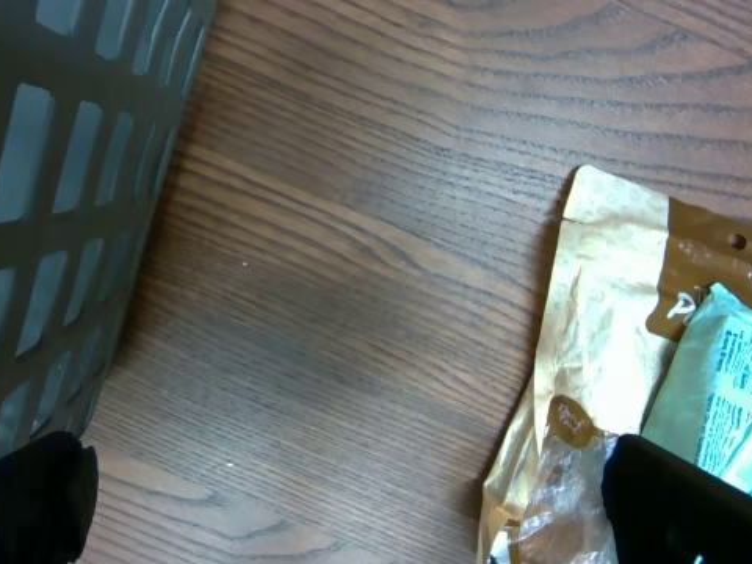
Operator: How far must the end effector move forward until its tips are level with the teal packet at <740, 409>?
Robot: 8.2 centimeters along the approach axis.
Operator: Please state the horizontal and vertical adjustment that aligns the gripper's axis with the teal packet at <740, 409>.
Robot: Go 15.7 centimeters right and 5.6 centimeters down.
